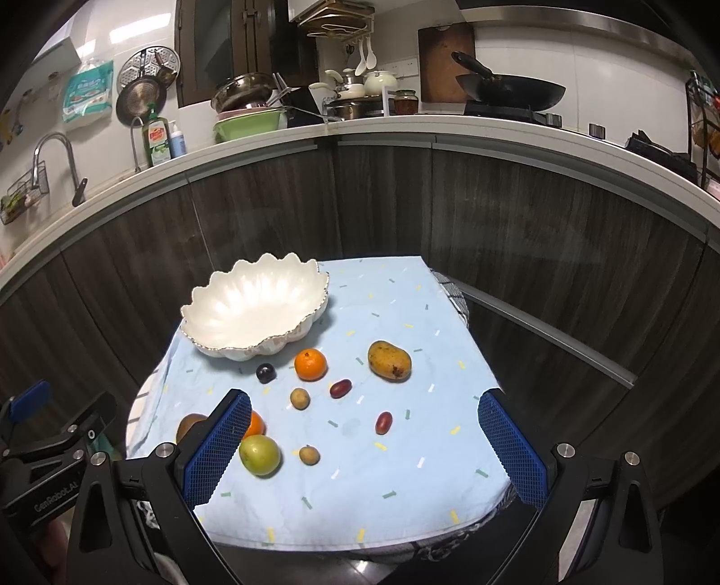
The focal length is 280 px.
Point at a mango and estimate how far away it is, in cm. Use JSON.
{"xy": [389, 361], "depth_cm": 36.2}
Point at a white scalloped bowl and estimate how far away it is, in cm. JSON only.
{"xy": [252, 311], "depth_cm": 52.7}
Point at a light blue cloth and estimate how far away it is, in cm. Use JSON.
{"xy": [405, 485], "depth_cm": 25.3}
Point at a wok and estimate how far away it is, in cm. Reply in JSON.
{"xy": [508, 92], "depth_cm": 45.2}
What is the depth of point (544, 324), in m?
0.50
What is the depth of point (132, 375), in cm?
61.1
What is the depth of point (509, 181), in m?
0.42
